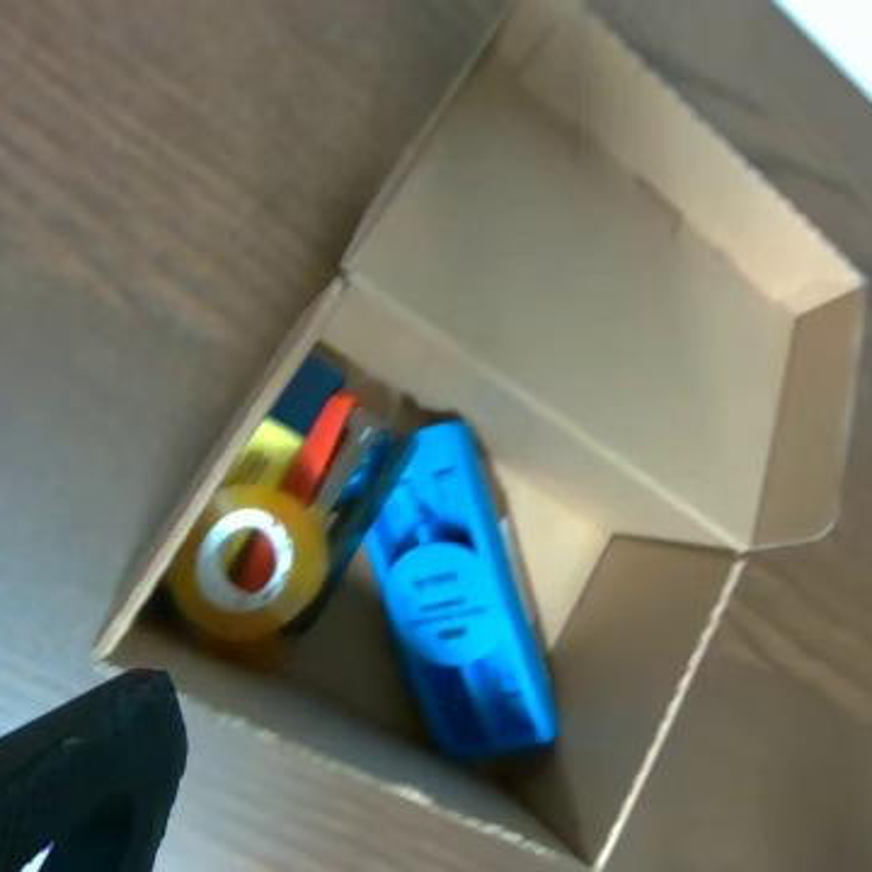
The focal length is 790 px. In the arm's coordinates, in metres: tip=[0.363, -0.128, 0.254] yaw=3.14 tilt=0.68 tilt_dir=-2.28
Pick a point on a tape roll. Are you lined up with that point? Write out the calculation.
Tape roll: at (236, 609)
Going straight down, the gripper lands at: (259, 547)
Offset right in the image ≈ -0.007 m
Offset up in the image ≈ -0.023 m
Image right, in the arm's axes = (cos(yaw), sin(yaw)) = (cos(3.14), sin(3.14)) = (-1.000, 0.002)
Image up, in the arm's axes = (-sin(yaw), cos(yaw)) = (-0.002, -1.000)
Move = offset right · image right + offset up · image up = -0.007 · (-1.000, 0.002) + (-0.023) · (-0.002, -1.000) = (0.007, 0.023) m
New position = tip + move = (0.363, -0.128) + (0.007, 0.023) = (0.370, -0.105) m
Length of the move = √(0.007² + 0.023²) = 0.024 m
Lined up (within 0.02 m)? 0.024 ≥ 0.02, so no
